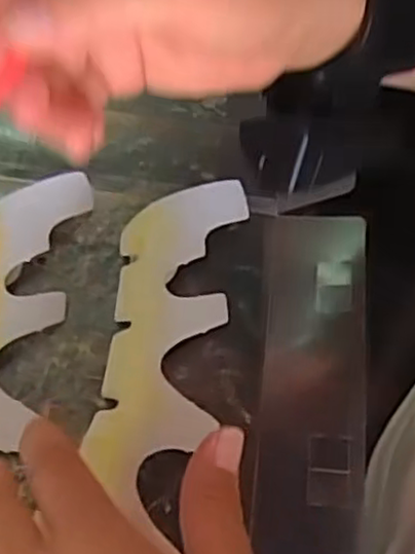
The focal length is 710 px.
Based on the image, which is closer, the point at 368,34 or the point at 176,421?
the point at 368,34

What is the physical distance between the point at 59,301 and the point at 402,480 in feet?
0.612

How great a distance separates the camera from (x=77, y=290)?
1.089 feet

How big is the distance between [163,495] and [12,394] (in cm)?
7.7

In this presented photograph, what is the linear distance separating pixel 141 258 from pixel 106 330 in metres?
0.038

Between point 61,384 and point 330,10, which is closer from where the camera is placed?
point 330,10

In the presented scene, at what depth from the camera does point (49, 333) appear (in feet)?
1.052

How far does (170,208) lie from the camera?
1.138 ft

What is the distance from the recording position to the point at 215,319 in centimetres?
32.7

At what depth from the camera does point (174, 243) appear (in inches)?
13.38

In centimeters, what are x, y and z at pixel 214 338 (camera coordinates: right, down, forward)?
(0.3, 2.7, 32.3)

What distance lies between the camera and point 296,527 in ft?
1.193

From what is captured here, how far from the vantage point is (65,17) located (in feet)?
0.630

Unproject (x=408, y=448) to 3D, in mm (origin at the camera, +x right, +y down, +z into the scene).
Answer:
(100, 85, 367)

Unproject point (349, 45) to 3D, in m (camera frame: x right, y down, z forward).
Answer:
(0.051, -0.083, 0.251)

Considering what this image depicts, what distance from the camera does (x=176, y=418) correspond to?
301 millimetres

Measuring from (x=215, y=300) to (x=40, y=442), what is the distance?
11.1 cm

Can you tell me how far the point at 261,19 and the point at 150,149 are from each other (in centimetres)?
16.7

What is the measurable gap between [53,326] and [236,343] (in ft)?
0.273

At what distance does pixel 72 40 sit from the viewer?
197 mm

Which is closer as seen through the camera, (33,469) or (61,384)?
(33,469)
